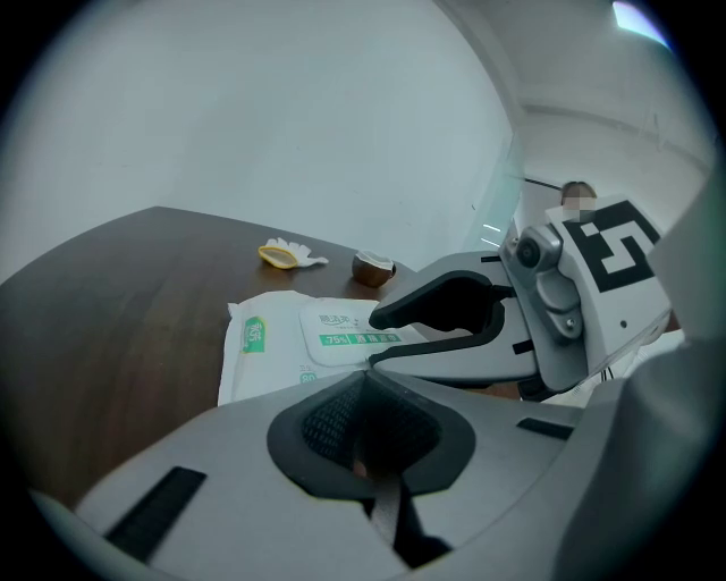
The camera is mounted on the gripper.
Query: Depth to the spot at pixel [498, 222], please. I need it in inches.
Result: 66.8 inches.
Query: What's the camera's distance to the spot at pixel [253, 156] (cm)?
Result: 44.5 centimeters.
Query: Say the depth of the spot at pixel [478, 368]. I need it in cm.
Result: 7.9 centimeters.
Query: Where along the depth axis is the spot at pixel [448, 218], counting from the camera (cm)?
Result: 116.7 centimeters.
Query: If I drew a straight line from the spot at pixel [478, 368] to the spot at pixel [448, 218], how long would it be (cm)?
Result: 136.2 centimeters.
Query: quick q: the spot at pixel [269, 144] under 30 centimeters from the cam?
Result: Nope.
